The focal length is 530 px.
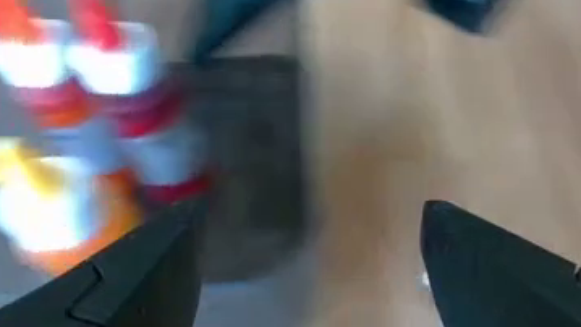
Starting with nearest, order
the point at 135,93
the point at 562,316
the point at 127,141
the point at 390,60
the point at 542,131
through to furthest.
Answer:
1. the point at 562,316
2. the point at 135,93
3. the point at 127,141
4. the point at 542,131
5. the point at 390,60

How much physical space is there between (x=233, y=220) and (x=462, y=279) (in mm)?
184

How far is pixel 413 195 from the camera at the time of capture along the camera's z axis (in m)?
0.26

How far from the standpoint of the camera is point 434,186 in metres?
0.26

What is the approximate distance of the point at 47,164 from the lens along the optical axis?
156 millimetres

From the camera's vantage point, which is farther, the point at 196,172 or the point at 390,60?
the point at 390,60

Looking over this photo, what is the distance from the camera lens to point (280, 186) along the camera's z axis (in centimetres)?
27.5

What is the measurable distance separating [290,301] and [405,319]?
0.05 meters

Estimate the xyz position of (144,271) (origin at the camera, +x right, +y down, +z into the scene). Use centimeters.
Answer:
(-2.0, 1.5, 7.1)

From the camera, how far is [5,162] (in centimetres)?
14.9

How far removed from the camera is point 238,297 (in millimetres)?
242

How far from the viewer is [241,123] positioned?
0.30 m

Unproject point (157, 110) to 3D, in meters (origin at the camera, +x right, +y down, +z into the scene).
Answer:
(-0.054, -0.022, 0.212)

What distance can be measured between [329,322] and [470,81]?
161 millimetres

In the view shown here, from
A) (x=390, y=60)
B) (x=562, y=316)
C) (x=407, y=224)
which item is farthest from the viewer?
(x=390, y=60)

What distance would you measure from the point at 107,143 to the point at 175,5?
0.613 ft

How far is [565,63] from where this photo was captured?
301mm

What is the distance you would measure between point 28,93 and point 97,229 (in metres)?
0.07

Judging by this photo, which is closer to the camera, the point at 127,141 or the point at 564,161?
the point at 127,141

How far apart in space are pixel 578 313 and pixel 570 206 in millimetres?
209

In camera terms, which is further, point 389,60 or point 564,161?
point 389,60

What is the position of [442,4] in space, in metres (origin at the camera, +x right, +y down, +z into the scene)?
(0.063, -0.066, 0.216)

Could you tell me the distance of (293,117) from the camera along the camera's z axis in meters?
0.30
